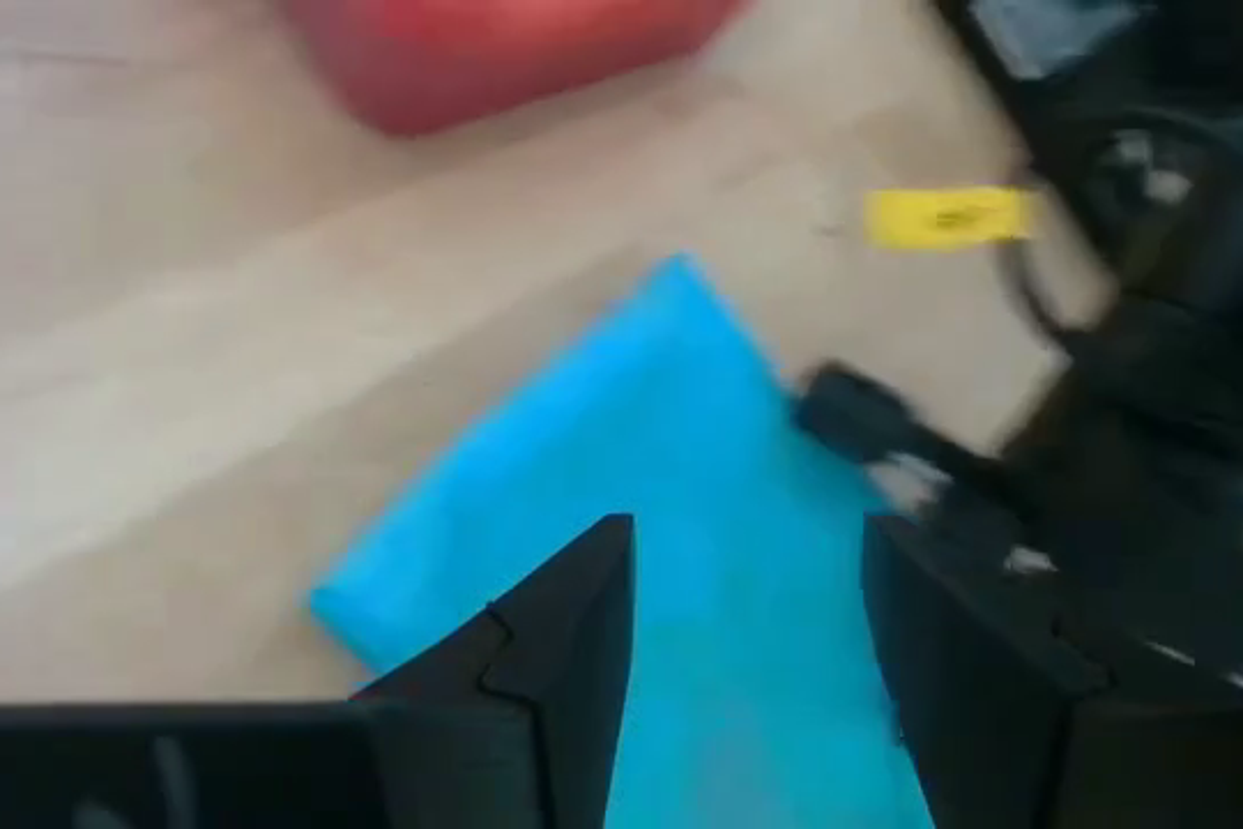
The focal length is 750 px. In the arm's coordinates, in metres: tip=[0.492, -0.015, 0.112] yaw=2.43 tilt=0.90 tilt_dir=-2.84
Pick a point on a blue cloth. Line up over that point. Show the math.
Blue cloth: pixel (645, 429)
Spot straight below the gripper: (491, 622)
Error right in the picture ≈ 0.039 m
Error up in the picture ≈ 0.059 m
Picture right, in the arm's axes = (cos(yaw), sin(yaw)) = (cos(2.43), sin(2.43)) = (-0.757, 0.653)
Picture up, in the arm's axes = (-sin(yaw), cos(yaw)) = (-0.653, -0.757)
Move = error right × picture right + error up × picture up = 0.039 × (-0.757, 0.653) + 0.059 × (-0.653, -0.757) = (-0.068, -0.019) m
Goal = tip + move = (0.492, -0.015) + (-0.068, -0.019) = (0.424, -0.034) m
Length of the move = √((-0.068)² + (-0.019)²) = 0.071 m
Lined up before the move (within 0.02 m)? 0.071 ≥ 0.02, so no
